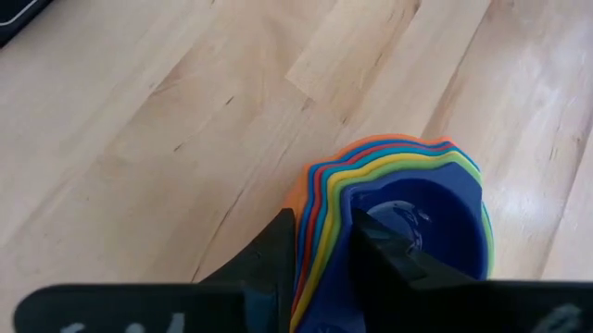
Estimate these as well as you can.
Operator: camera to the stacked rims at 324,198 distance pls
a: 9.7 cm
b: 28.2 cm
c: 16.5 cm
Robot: a
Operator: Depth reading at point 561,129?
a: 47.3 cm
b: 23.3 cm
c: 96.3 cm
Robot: b
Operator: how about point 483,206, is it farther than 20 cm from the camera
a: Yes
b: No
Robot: b
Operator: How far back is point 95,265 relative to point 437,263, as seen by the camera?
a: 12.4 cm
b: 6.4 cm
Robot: b
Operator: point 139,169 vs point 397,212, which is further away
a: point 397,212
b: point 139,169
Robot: b
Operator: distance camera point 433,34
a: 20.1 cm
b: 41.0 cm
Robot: a
